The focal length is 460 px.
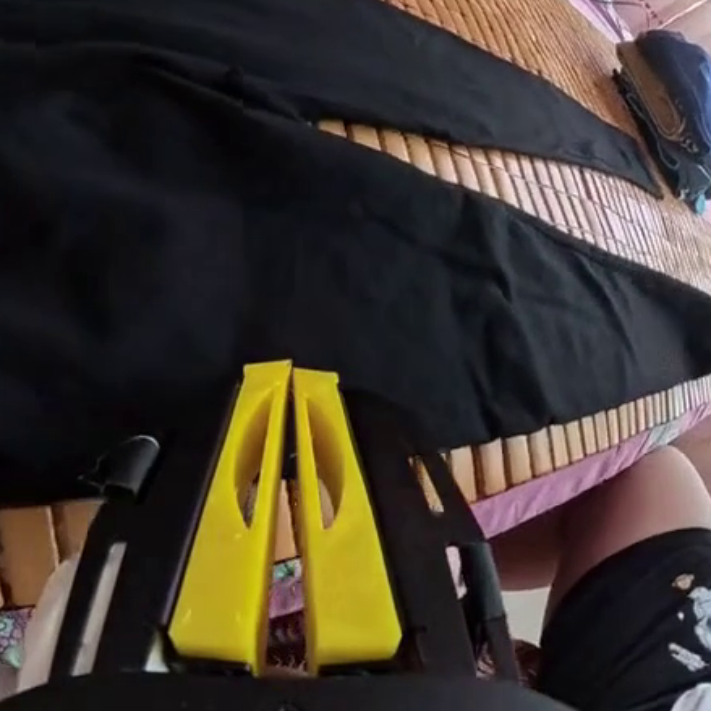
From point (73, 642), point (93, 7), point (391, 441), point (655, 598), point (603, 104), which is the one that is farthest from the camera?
point (603, 104)

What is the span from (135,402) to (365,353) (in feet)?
0.34

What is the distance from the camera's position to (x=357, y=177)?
0.747ft

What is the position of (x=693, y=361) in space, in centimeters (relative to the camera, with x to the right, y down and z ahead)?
(40.3, 0.6, 46.1)

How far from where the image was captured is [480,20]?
422mm

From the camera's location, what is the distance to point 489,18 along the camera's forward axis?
437 mm

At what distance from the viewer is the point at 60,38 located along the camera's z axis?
6.00 inches

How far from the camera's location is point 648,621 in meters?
0.26

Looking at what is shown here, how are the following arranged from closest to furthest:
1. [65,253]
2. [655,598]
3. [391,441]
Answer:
[391,441] → [65,253] → [655,598]

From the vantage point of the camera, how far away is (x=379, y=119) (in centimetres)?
25.1

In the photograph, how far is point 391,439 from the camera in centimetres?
9.8

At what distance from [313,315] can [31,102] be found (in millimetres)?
154

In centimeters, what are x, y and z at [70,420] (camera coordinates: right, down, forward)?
(-9.5, 2.2, 13.3)

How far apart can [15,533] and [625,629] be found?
1.217 feet

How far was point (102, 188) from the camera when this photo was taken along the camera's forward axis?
0.15 metres

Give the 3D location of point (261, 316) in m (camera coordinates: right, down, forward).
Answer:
(-0.038, -0.016, 0.183)

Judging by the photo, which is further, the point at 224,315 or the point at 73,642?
the point at 224,315

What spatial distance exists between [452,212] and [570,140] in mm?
274

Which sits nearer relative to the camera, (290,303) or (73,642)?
(73,642)

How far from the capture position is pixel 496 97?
354 mm

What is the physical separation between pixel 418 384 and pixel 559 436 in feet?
0.42

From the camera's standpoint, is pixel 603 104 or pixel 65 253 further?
pixel 603 104

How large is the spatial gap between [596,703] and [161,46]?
460 millimetres
